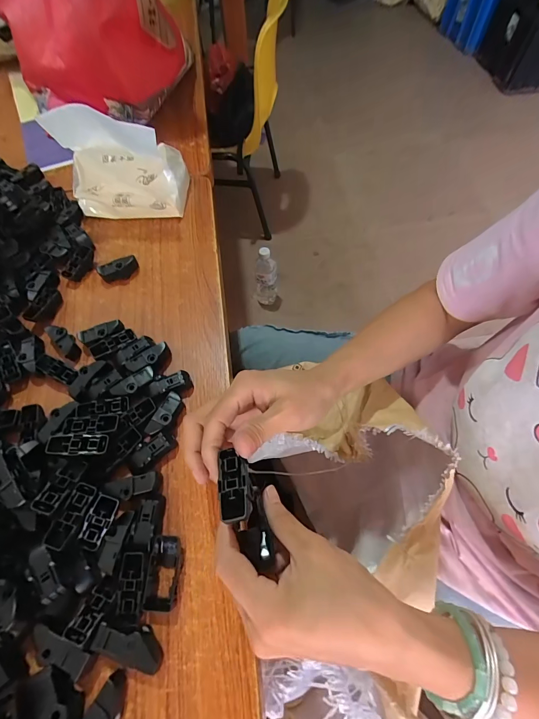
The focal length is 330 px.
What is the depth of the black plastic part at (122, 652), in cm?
23.7
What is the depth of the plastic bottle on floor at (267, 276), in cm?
106.0
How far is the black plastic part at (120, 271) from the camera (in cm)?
40.9
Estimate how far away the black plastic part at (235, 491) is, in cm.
20.6
